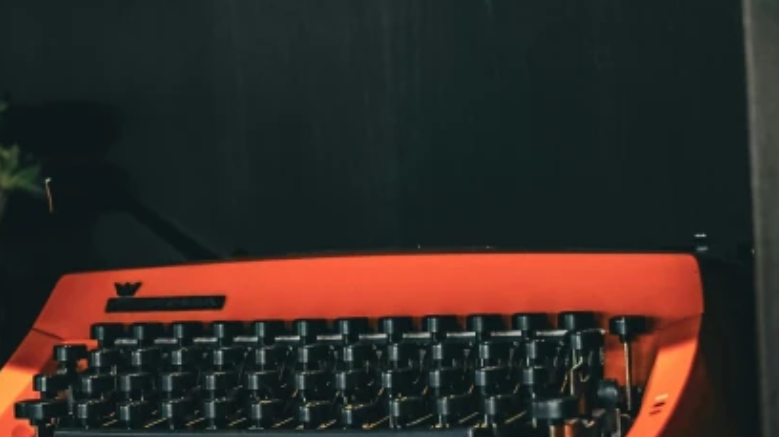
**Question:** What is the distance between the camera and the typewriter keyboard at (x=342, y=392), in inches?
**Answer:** 42.8 inches

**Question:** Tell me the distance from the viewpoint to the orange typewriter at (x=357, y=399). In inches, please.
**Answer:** 43.0 inches

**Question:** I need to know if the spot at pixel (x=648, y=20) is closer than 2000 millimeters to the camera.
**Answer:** Yep

